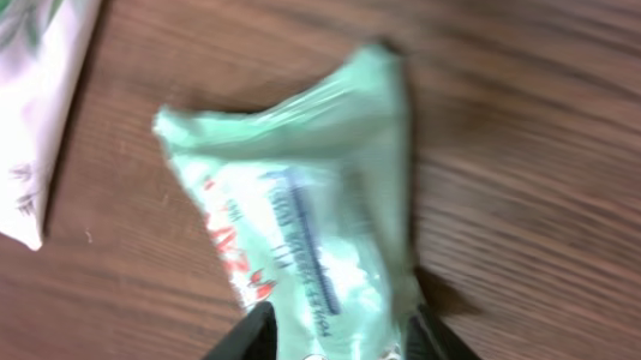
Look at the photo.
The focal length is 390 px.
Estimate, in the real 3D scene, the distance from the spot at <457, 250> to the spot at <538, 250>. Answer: 3 centimetres.
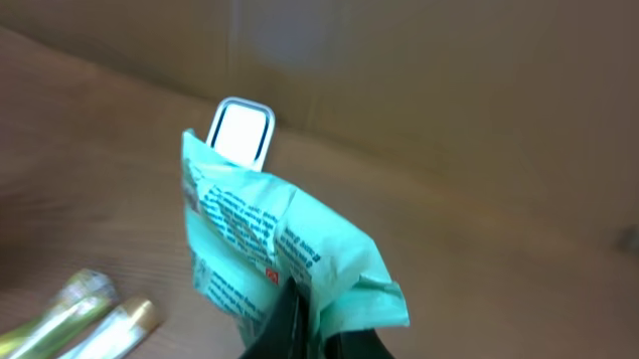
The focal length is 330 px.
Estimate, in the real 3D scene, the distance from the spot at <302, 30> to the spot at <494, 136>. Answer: 35 centimetres.
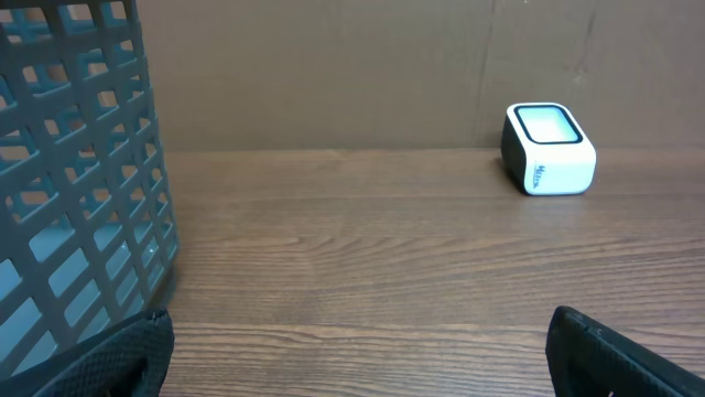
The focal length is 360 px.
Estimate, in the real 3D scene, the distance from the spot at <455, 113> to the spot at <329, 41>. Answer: 23 centimetres.
